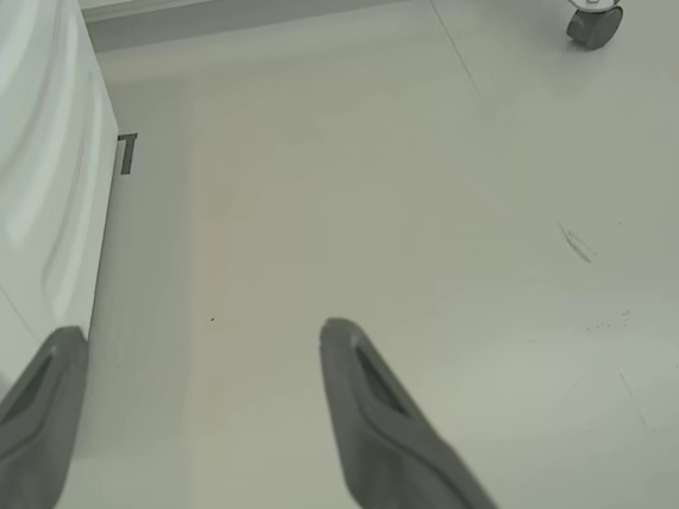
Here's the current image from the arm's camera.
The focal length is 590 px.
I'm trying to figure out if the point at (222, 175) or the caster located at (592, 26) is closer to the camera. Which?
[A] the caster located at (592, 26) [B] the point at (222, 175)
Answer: B
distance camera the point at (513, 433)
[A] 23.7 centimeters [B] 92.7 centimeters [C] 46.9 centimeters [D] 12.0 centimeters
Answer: C
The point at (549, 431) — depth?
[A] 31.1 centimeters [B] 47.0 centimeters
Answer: B
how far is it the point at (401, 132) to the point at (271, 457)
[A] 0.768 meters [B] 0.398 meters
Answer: B
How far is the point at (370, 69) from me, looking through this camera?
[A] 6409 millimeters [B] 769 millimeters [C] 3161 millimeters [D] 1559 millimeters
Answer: B
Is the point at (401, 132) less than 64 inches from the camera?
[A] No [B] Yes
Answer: B
